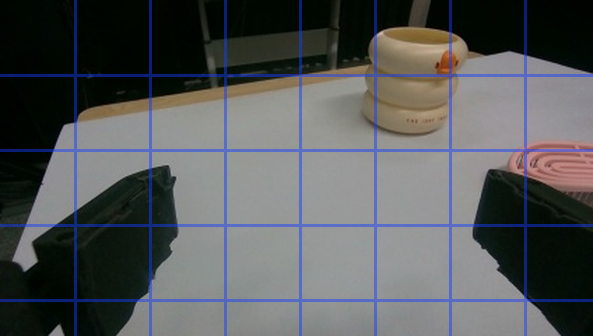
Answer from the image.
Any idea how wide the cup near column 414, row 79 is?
9.6 cm
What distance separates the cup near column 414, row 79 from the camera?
31.2 cm
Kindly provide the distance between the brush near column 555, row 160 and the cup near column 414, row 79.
14.2 cm
